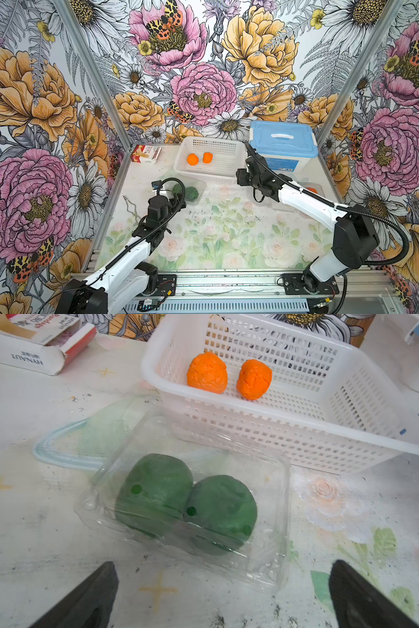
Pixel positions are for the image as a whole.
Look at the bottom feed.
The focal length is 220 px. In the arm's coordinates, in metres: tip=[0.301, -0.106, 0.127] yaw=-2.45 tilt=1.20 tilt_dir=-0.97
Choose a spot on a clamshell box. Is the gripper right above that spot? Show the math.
Clamshell box: at (269, 499)
Spot straight below the gripper: (194, 613)
Offset right in the image ≈ 0.082 m
Offset up in the image ≈ 0.114 m
Image right, in the arm's axes = (cos(yaw), sin(yaw)) = (cos(-2.45), sin(-2.45)) = (-0.770, -0.638)
Image up, in the arm's axes = (-sin(yaw), cos(yaw)) = (0.638, -0.770)
Move = offset right * image right + offset up * image up = 0.082 * (-0.770, -0.638) + 0.114 * (0.638, -0.770) = (0.010, -0.140) m
Goal = tip + move = (0.301, -0.106) + (0.010, -0.140) = (0.311, -0.246) m
Length of the move = sqrt(0.010^2 + (-0.140)^2) = 0.140 m
Lined up (within 0.02 m)? 0.140 >= 0.02, so no
